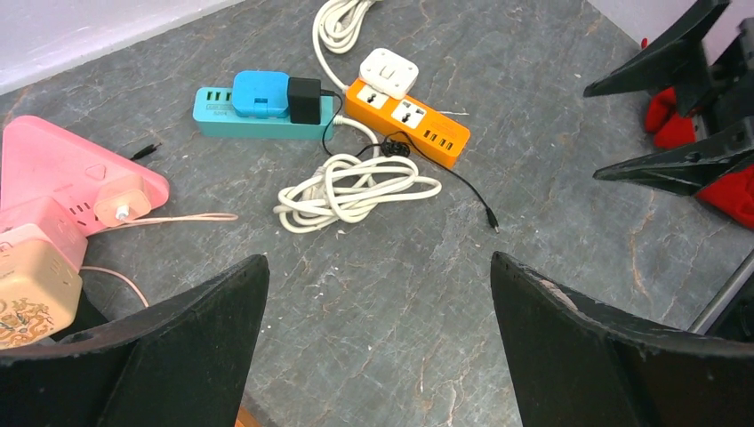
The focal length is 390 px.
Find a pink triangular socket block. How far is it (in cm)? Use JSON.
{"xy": [59, 166], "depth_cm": 34.6}
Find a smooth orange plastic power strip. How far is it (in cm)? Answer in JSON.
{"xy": [441, 137], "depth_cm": 46.3}
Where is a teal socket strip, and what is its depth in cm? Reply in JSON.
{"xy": [218, 122], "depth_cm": 43.6}
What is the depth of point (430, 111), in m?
0.475
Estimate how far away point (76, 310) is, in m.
0.310
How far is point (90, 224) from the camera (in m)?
0.376
